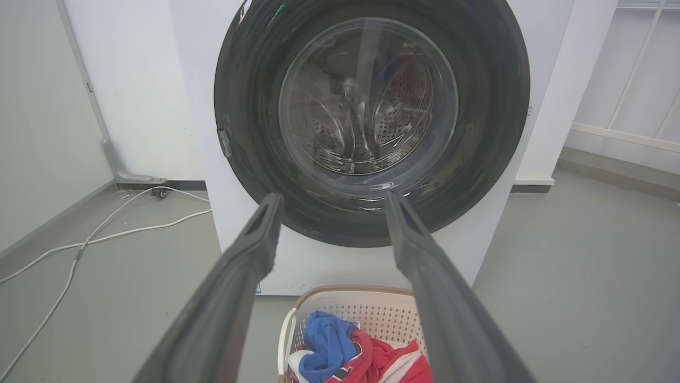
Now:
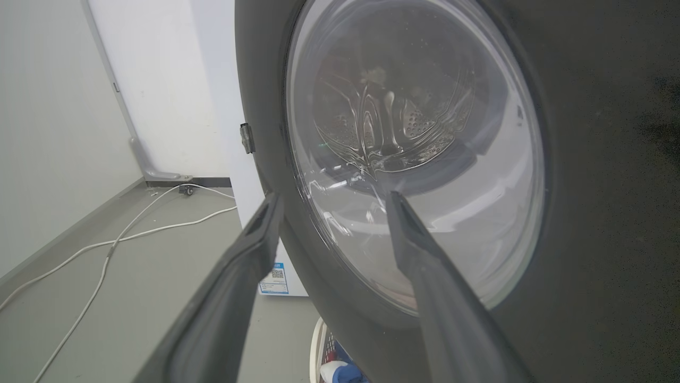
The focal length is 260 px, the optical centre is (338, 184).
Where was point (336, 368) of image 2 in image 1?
[302, 356]
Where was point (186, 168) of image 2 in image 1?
[159, 170]
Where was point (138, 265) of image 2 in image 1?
[108, 267]
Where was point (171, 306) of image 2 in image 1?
[141, 308]
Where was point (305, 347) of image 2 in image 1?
[276, 344]
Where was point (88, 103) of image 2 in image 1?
[60, 102]
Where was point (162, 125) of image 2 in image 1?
[136, 127]
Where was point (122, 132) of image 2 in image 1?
[94, 132]
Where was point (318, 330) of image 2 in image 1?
[287, 321]
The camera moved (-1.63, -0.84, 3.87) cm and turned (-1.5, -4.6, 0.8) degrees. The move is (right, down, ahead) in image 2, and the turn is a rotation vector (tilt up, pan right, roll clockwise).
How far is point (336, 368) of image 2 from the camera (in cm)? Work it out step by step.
In image 1: (302, 356)
Lens distortion: small
Corrected for the turn = (302, 356) rotated by (1.5, 4.6, -0.8) degrees = (326, 345)
Disparity in y = 345 - 368 = -23 px
Pixels from centre = 345 - 184 = 161 px
Depth = (focal length * move down - pixels from centre * move ahead) / disparity = (260 * (-0.84) - 161 * 3.87) / (-23) = (-218.4 - 623.07) / (-23) = -841.47 / (-23) = 36.6 cm
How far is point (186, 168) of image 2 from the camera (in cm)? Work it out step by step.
In image 1: (159, 170)
Lens distortion: small
Corrected for the turn = (159, 170) rotated by (1.5, 4.6, -0.8) degrees = (188, 166)
Disparity in x = 188 - 186 = 2 px, too small to triangulate
Depth: about 117.0 cm
